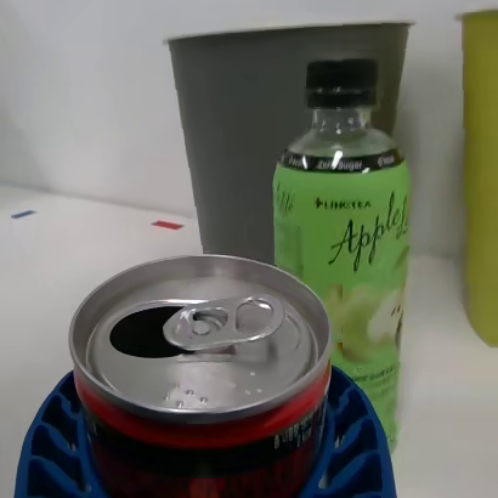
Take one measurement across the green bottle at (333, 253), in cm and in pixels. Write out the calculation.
Real size ≈ 6.1 cm
Opposite edges: (275, 253), (408, 253)
Apparent size = 408 - 275 = 133 px
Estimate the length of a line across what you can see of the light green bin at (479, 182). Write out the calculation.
Real size ≈ 22.8 cm
Opposite edges: (477, 11), (477, 334)
Apparent size = 334 - 11 = 323 px
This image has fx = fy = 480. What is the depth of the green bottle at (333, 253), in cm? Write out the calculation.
Depth = focal length * real size / apparent size = 480 * 6.1 / 133 = 22.0 cm
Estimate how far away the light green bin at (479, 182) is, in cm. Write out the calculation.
Depth = focal length * real size / apparent size = 480 * 22.8 / 323 = 33.9 cm
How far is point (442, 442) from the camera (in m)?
0.263
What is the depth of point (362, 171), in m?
0.199
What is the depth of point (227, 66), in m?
0.333
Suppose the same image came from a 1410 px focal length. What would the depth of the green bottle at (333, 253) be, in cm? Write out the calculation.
Depth = focal length * real size / apparent size = 1410 * 6.1 / 133 = 64.7 cm
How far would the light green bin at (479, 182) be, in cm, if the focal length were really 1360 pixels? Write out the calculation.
Depth = focal length * real size / apparent size = 1360 * 22.8 / 323 = 96.0 cm
